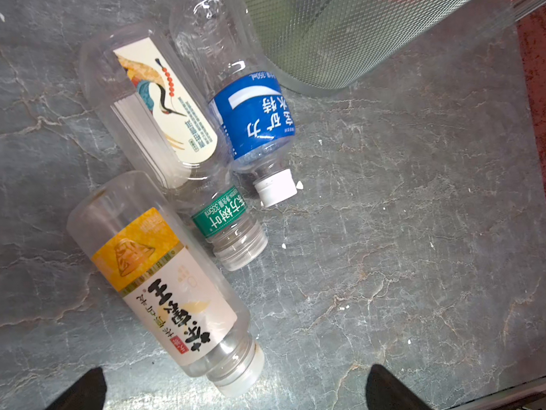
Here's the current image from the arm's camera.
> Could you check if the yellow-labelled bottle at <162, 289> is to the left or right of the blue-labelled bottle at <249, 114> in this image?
left
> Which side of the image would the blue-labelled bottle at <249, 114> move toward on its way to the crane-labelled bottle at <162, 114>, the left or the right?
left
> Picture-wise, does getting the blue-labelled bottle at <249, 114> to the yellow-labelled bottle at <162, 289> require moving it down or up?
down
